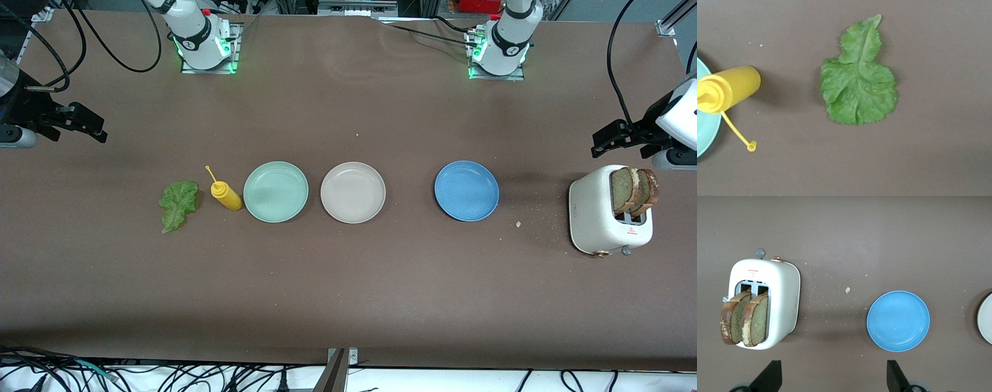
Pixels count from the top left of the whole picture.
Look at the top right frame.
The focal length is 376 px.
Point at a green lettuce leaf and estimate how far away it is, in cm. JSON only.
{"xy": [859, 81], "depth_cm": 56.3}
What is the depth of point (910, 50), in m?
0.567
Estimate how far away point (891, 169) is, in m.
0.590
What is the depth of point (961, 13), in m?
0.558
